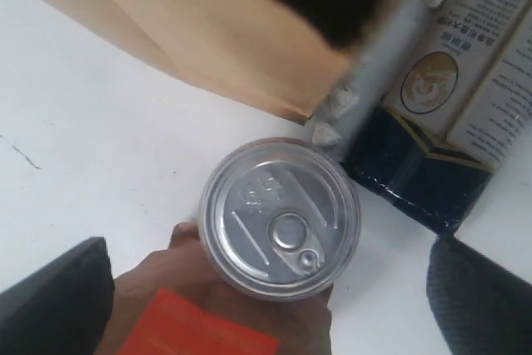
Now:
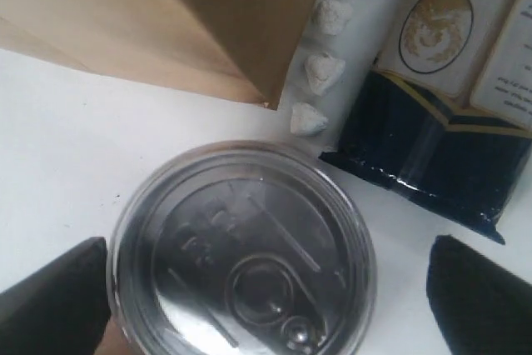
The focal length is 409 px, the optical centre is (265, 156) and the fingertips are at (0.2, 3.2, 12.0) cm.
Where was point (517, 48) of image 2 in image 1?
[486, 105]
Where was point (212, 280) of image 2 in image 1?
[259, 221]
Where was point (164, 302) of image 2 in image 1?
[227, 230]
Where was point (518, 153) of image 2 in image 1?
[477, 181]
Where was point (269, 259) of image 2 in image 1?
[295, 213]
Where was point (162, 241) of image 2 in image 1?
[232, 194]
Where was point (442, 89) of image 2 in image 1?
[428, 127]
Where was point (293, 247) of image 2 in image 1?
[312, 208]
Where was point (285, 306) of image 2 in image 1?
[301, 242]
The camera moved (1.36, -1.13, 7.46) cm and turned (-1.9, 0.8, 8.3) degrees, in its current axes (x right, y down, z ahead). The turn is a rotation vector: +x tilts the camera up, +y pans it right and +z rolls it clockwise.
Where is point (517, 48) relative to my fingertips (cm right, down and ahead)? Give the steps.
Same point in image 1: (486, 105)
Lens distortion: small
Without the rotation = (486, 105) rotated by (1.9, -0.8, -8.3) degrees = (469, 61)
Parallax in x = 469 - 517 = -48 px
Pixels from centre = 469 - 265 = 204 px
Depth = (focal length · move right - pixels from centre · move ahead) / parallax = (409 · 1.36 - 204 · 7.46) / (-48) = (556.24 - 1521.84) / (-48) = -965.6 / (-48) = 20.1 cm
Right of the camera ≈ 12.2 cm
Down from the camera ≈ -5.2 cm
Offset = (right, down, depth) - fingertips = (12.2, -5.2, 20.1) - (0.2, 3.2, 12.0) = (12.0, -8.4, 8.1) cm
Is that point where the fingertips would close? no
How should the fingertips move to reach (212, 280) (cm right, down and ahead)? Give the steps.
Same point in image 1: (259, 221)
Lens distortion: small
Without the rotation = (259, 221) rotated by (1.9, -0.8, -8.3) degrees = (262, 208)
Parallax in y = 208 - 280 = -72 px
Pixels from centre = 208 - 156 = 52 px
Depth = (focal length · move down - pixels from centre · move ahead) / parallax = (409 · (-1.13) - 52 · 7.46) / (-72) = (-462.17 - 387.92) / (-72) = -850.09 / (-72) = 11.8 cm
Right of the camera = (x - centre x) · depth / focal length = (212 - 265) · 11.8 / 409 = -1.5 cm
Down from the camera = (y - centre y) · depth / focal length = (280 - 156) · 11.8 / 409 = 3.6 cm
Offset = (right, down, depth) - fingertips = (-1.5, 3.6, 11.8) - (0.2, 3.2, 12.0) = (-1.7, 0.4, -0.2) cm
Is that point where the fingertips would close? yes
